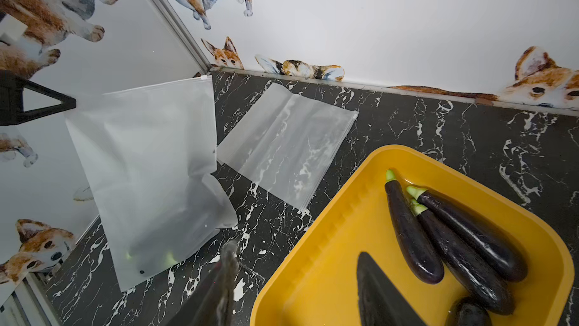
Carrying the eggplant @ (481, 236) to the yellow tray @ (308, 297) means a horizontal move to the left in the frame.
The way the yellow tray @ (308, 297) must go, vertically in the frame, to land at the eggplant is up.
